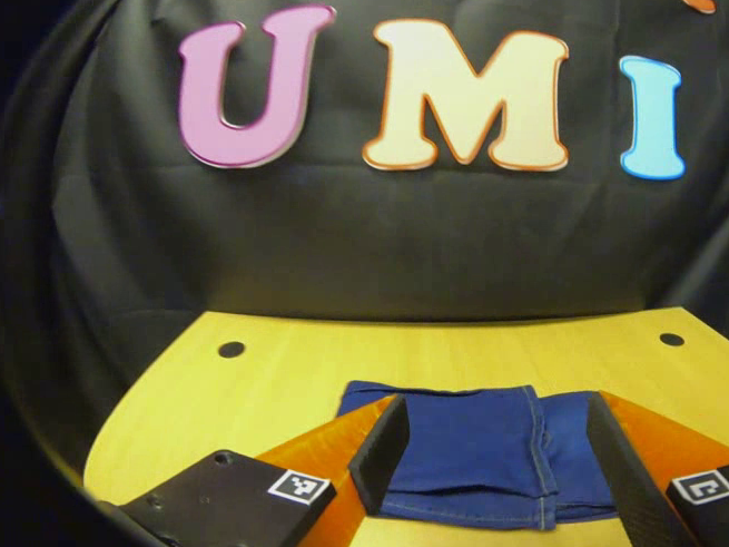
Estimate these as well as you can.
> Find the real distance, not the image one, between the point at (452,501) and the dark blue denim jeans seen at (481,456). (Unit: millimeters) Roughly is fine. Use a full sentence.
Between the point at (452,501) and the dark blue denim jeans seen at (481,456), the distance is 66 mm.
> Let me know the depth of the dark blue denim jeans seen at (481,456). (Unit: millimeters) Roughly is fine. Use a full sentence.
The depth at the dark blue denim jeans seen at (481,456) is 296 mm.
> The point at (452,501) or the point at (691,457), which one's closer? Use a full sentence.
Looking at the point at (691,457) and the point at (452,501), what sits nearer the lens is the point at (691,457).
